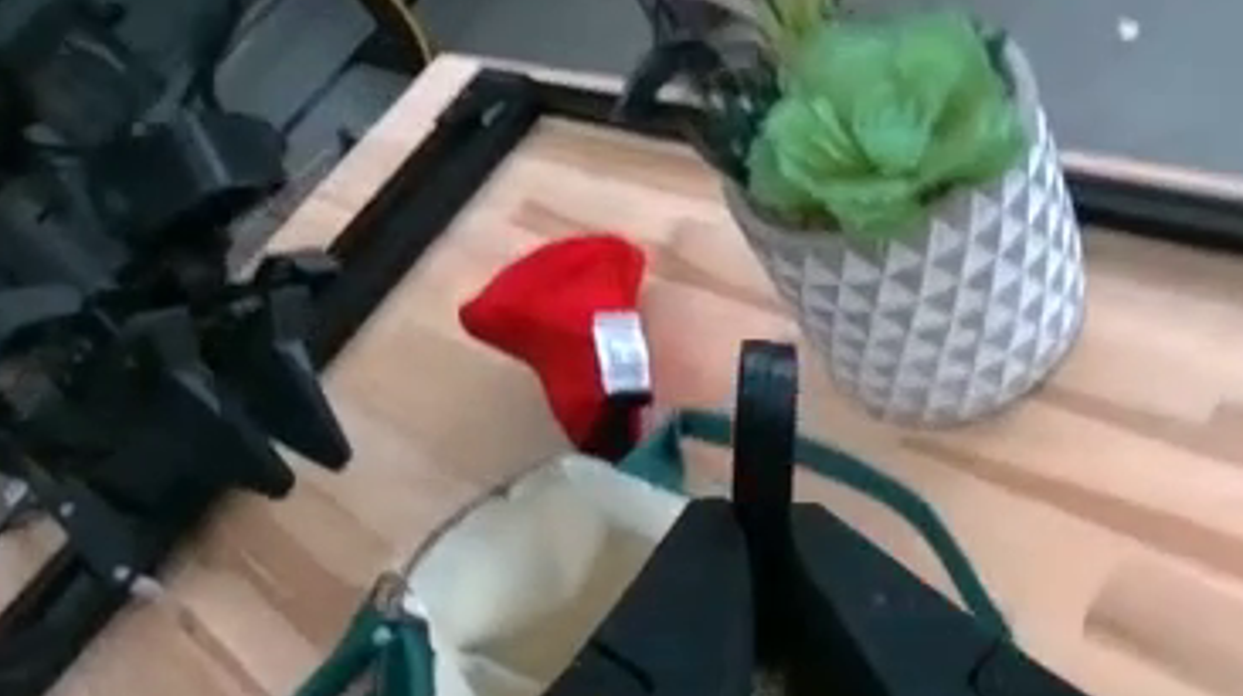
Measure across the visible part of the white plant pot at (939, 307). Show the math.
Physical span: about 11.8 cm
Edges: (804, 327), (1064, 194)
Span in pixels = sqrt((1064 - 804)^2 + (327 - 194)^2) = 292 px
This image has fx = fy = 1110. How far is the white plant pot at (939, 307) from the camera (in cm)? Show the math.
Distance = focal length * physical span / span in pixels = 1110 * 11.8 / 292 = 44.9 cm
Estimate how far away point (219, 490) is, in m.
0.72
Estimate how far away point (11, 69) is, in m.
0.37
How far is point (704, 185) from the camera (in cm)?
68.9
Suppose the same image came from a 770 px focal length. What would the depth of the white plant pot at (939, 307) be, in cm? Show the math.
Distance = focal length * physical span / span in pixels = 770 * 11.8 / 292 = 31.1 cm
